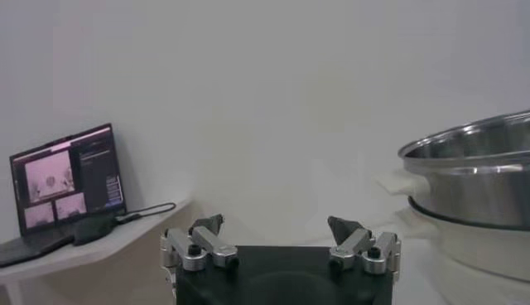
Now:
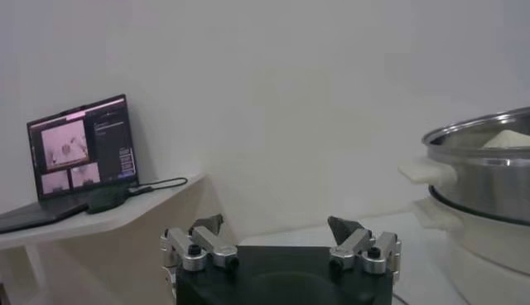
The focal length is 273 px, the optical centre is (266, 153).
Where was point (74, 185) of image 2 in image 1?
[60, 217]
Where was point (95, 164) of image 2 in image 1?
[81, 194]
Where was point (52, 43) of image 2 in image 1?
[36, 76]
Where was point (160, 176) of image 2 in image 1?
[148, 203]
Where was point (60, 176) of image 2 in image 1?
[44, 209]
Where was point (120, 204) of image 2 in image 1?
[107, 233]
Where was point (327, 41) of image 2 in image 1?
[305, 63]
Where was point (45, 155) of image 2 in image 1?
[29, 188]
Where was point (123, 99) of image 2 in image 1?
[109, 127]
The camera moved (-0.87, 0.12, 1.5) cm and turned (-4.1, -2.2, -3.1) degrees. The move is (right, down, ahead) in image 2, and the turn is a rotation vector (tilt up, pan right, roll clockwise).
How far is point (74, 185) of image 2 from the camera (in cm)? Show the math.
Same point in image 1: (60, 217)
Lens distortion: small
Without the rotation = (60, 217) rotated by (4.1, 2.2, 3.1) degrees = (76, 185)
Disparity in x = 76 - 74 = 2 px, too small to triangulate
Depth by eye ≈ 82.3 cm
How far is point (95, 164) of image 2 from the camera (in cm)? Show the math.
Same point in image 1: (81, 194)
Lens distortion: small
Without the rotation = (81, 194) rotated by (4.1, 2.2, 3.1) degrees = (96, 164)
Disparity in x = 96 - 95 = 1 px, too small to triangulate
Depth by eye ≈ 80.3 cm
